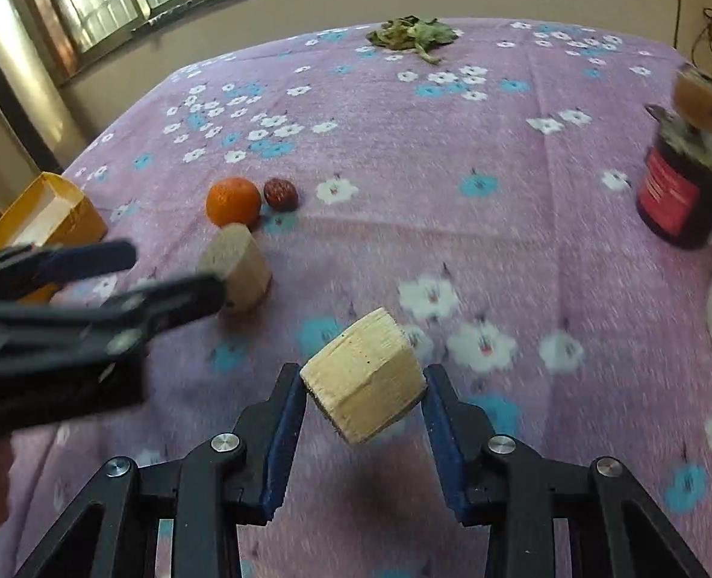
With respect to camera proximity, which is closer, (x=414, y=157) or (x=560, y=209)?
(x=560, y=209)

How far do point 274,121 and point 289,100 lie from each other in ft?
0.141

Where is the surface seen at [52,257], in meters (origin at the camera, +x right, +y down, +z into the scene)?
(-0.149, -0.014, 0.136)

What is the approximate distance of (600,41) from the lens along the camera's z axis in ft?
1.034

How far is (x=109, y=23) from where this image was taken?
1254 millimetres

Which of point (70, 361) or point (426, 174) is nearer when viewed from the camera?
point (70, 361)

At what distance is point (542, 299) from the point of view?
15.2 centimetres

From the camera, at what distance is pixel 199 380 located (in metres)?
0.165

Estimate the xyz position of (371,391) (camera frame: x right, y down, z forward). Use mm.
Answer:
(4, 29, 102)

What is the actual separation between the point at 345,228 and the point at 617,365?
0.155 m

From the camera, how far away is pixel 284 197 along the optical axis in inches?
8.50

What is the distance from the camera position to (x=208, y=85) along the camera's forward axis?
430 millimetres

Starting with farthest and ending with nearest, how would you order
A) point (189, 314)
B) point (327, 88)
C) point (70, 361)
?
point (327, 88), point (189, 314), point (70, 361)

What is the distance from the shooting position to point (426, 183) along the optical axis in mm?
214

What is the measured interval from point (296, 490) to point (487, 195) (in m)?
0.178

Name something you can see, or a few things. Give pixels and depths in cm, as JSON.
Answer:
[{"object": "tilted pale chunk", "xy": [364, 385], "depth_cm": 10.1}]

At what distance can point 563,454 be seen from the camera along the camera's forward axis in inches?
4.40

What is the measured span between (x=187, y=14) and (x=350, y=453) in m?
1.560
